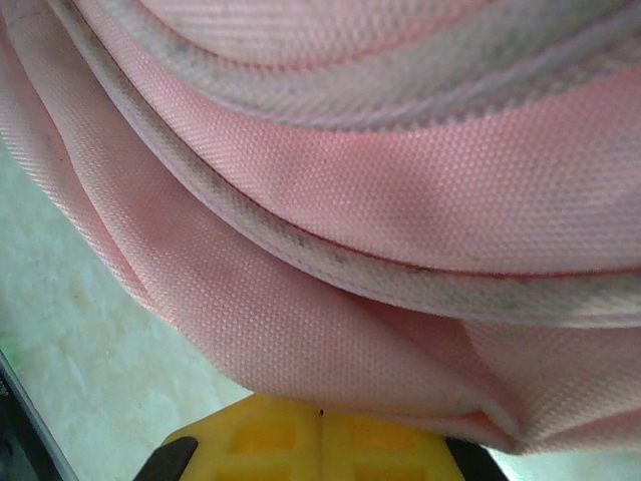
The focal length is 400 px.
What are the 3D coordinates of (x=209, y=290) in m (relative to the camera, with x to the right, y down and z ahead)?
(-0.019, 0.009, 0.068)

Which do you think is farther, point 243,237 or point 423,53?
point 243,237

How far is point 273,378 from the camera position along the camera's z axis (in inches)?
2.57

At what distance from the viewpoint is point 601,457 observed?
0.103 meters

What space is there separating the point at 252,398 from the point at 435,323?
1.54 inches

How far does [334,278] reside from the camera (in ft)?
0.211

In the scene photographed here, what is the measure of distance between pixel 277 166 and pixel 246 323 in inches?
1.02

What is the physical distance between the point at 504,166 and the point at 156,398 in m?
0.204

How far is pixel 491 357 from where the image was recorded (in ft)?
0.205

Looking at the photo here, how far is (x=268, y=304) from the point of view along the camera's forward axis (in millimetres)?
65

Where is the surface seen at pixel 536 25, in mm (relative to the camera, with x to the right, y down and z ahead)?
(24, -24, 45)

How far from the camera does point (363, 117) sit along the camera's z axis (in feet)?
0.178

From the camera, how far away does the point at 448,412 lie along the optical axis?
0.206 feet

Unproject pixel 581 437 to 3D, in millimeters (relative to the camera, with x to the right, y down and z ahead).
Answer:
(44, 33, 65)

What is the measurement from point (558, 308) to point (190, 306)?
0.057 metres

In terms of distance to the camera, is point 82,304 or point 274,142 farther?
point 82,304

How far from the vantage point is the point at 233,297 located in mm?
66

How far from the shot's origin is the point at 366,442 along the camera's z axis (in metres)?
0.062

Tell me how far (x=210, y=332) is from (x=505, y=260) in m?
0.048

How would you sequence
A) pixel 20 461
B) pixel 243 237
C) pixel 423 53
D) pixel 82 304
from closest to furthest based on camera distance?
pixel 423 53 < pixel 243 237 < pixel 82 304 < pixel 20 461

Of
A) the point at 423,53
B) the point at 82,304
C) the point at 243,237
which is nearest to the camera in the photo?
the point at 423,53

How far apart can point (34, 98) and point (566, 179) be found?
4.34 inches

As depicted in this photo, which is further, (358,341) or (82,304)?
(82,304)
